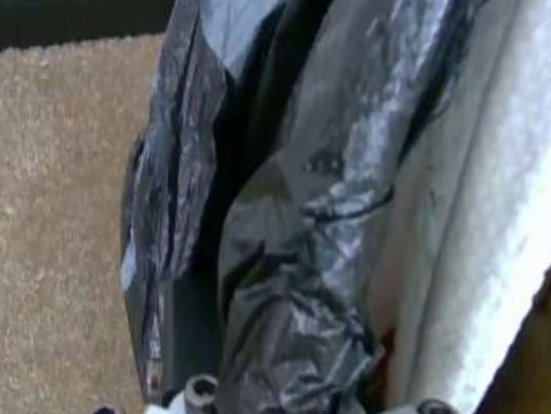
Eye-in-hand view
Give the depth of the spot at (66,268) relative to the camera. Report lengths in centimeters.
The camera is 34.4 centimeters from the spot at (66,268).

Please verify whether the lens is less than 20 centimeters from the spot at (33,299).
Nope.

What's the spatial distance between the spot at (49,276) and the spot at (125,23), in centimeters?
Close to 16.1 centimeters.

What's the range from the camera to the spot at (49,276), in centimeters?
Around 33.8 centimeters.

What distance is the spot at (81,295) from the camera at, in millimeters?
About 344 millimeters from the camera.

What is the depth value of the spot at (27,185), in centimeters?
34.7 centimeters, roughly.

